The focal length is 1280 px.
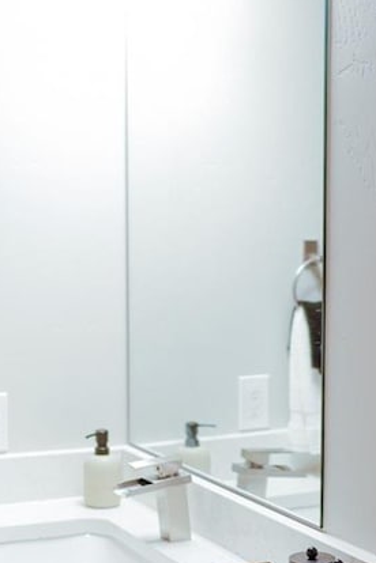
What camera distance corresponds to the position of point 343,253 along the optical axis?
1.97 m

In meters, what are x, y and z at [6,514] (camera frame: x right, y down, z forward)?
(-0.37, 0.47, 2.56)

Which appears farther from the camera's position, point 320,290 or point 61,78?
point 61,78

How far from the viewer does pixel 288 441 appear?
214 centimetres

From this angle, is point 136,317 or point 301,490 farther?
point 136,317

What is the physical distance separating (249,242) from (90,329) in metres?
0.58

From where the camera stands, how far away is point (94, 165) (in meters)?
2.72

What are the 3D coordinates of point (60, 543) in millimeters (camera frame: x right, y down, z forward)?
(-251, 517, 2495)

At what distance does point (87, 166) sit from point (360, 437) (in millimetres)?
1028

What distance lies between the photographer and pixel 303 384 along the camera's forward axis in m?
2.09

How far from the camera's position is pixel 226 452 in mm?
2377

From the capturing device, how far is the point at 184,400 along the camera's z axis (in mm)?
2536

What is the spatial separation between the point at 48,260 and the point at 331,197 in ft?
2.84

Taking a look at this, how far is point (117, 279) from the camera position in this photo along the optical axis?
2752 millimetres

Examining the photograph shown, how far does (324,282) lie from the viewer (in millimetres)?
2011

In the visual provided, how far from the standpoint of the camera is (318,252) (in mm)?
2040

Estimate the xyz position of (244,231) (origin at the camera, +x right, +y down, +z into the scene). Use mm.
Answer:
(101, -89, 2302)

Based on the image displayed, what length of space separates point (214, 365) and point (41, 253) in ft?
1.59

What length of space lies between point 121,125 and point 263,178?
61cm

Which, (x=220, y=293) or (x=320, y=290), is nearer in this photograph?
(x=320, y=290)

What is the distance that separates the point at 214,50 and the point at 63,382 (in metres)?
0.78
